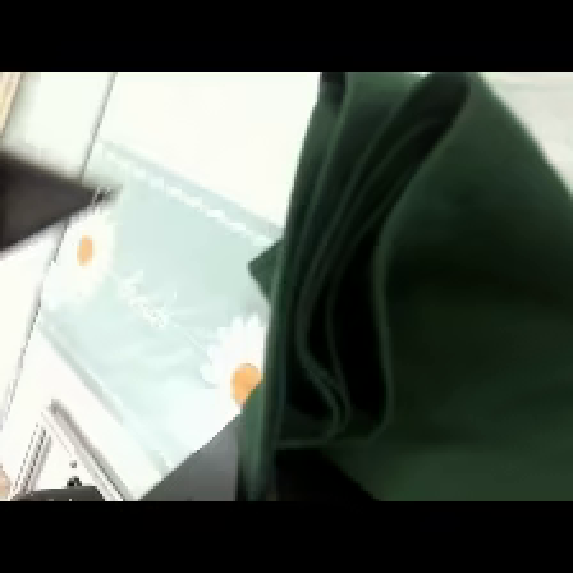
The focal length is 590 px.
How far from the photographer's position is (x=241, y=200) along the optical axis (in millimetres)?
529

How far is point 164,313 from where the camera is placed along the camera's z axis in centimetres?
59.8

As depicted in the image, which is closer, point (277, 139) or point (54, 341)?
point (277, 139)

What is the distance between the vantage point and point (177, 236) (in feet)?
1.95

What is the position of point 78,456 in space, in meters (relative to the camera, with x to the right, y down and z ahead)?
(-0.201, 0.163, 0.692)

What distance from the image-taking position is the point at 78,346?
72.2 centimetres

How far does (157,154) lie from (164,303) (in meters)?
0.17

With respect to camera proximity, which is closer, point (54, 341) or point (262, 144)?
point (262, 144)

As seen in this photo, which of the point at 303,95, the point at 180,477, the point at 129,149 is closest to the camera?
the point at 180,477

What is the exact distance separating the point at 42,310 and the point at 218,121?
0.39 metres

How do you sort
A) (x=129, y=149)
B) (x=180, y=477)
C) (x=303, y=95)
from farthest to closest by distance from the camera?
(x=129, y=149) > (x=303, y=95) > (x=180, y=477)

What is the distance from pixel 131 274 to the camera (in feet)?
2.13

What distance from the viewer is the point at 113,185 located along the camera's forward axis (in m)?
0.69

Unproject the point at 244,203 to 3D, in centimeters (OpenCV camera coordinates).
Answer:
(-0.4, -10.3, 52.5)

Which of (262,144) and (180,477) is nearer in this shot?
(180,477)

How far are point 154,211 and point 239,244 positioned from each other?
144mm

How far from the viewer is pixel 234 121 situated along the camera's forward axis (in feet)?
1.79

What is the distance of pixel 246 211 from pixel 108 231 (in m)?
0.23

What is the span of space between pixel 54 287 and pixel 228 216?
34.2 cm

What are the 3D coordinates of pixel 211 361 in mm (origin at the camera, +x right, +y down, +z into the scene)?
(-35, 40, 540)

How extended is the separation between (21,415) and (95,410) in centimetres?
20.0

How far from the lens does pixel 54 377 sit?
75.8cm

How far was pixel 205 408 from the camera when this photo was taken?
540 mm
